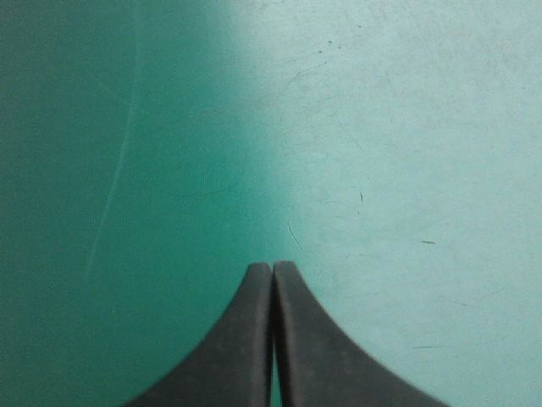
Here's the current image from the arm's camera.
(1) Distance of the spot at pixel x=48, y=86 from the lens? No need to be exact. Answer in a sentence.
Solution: The camera is separated from the spot at pixel x=48, y=86 by 38 cm.
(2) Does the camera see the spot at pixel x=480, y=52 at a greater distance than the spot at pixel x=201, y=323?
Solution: Yes.
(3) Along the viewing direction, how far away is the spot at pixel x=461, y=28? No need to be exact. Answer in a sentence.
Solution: From the viewpoint of this photo, the spot at pixel x=461, y=28 is 36 cm away.
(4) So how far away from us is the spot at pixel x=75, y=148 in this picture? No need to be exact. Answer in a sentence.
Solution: The distance between the lens and the spot at pixel x=75, y=148 is 34 cm.
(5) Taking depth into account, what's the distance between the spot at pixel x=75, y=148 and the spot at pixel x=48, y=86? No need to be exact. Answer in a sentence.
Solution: Measured in 3D, the distance from the spot at pixel x=75, y=148 to the spot at pixel x=48, y=86 is 8 cm.
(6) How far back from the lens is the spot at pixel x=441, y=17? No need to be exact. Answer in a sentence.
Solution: The spot at pixel x=441, y=17 is at a depth of 37 cm.
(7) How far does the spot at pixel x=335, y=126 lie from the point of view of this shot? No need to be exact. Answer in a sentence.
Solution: The camera is separated from the spot at pixel x=335, y=126 by 33 cm.
